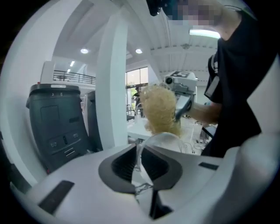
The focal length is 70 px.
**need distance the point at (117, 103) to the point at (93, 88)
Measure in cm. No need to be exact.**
about 589 centimeters

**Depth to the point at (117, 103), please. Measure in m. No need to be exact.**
about 0.55 meters

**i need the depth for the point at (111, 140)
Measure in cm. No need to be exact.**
about 56 centimeters

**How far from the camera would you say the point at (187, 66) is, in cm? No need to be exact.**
about 237 centimeters

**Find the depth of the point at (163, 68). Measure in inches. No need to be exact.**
about 115 inches

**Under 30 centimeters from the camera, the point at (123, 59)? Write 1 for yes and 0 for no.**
0

